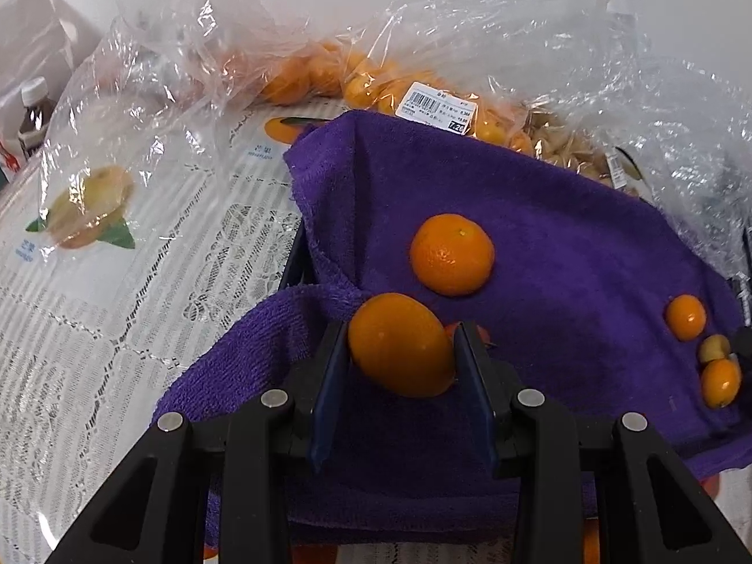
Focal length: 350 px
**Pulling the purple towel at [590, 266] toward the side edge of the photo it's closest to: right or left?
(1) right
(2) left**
1

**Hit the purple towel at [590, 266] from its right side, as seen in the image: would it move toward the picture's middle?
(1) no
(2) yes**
2

